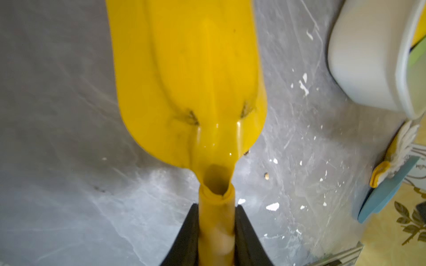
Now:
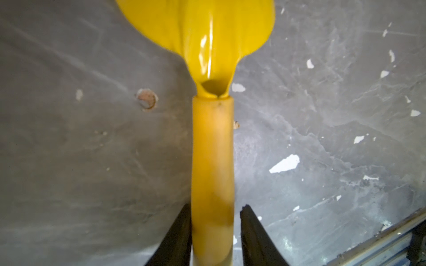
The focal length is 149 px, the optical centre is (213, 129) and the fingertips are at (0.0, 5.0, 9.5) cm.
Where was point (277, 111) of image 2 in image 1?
[282, 178]
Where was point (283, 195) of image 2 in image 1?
[264, 224]
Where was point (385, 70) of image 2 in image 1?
[322, 178]
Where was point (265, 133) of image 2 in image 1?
[273, 186]
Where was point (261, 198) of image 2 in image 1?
[256, 221]
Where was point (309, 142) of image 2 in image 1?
[286, 199]
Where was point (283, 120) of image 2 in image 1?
[282, 184]
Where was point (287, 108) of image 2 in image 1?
[286, 178]
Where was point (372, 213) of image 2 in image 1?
[291, 255]
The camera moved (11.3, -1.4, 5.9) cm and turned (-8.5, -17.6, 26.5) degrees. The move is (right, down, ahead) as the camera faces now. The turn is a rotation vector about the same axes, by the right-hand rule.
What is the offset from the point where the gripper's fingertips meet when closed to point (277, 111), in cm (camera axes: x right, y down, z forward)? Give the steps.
In image 1: (282, 178)
Lens distortion: small
Corrected for the turn = (282, 178) rotated by (8.5, 17.6, -26.5) degrees = (359, 109)
Parallax in x = 359 − 277 = 82 px
Pixels from centre = 359 − 213 = 146 px
Depth = (focal length × move right − pixels from centre × move ahead) / parallax = (149 × 11.3 − 146 × 5.9) / 82 = (1683.7 − 861.4) / 82 = 822.3 / 82 = 10.0 cm
Right of the camera = (x − centre x) × depth / focal length = (277 − 213) × 10.0 / 149 = 4.3 cm
Down from the camera = (y − centre y) × depth / focal length = (111 − 129) × 10.0 / 149 = -1.2 cm
Offset = (right, down, depth) − fingertips = (4.3, -1.2, 10.0) − (0.0, 5.0, 9.5) = (4.3, -6.2, 0.5) cm
Is that point where the fingertips would close? no
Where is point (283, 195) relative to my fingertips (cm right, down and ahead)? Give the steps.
In image 1: (264, 224)
Lens distortion: small
Corrected for the turn = (264, 224) rotated by (8.5, 17.6, -26.5) degrees = (356, 165)
Parallax in x = 356 − 283 = 73 px
Pixels from centre = 356 − 213 = 143 px
Depth = (focal length × move right − pixels from centre × move ahead) / parallax = (149 × 11.3 − 143 × 5.9) / 73 = (1683.7 − 843.7) / 73 = 840 / 73 = 11.5 cm
Right of the camera ≈ 5.4 cm
Down from the camera ≈ 4.8 cm
Offset = (right, down, depth) − fingertips = (5.4, 4.8, 11.5) − (0.0, 5.0, 9.5) = (5.4, -0.2, 2.0) cm
Is that point where the fingertips would close? no
